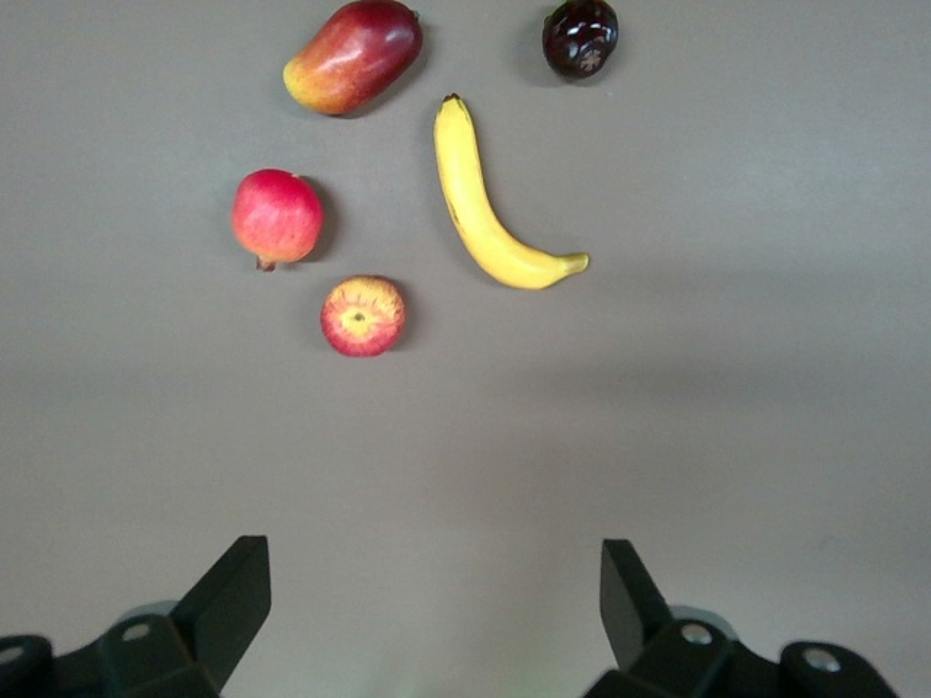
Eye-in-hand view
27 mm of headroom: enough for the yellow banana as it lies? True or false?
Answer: False
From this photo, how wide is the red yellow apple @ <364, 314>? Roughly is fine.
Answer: 73 mm
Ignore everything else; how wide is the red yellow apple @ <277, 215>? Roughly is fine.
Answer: 75 mm
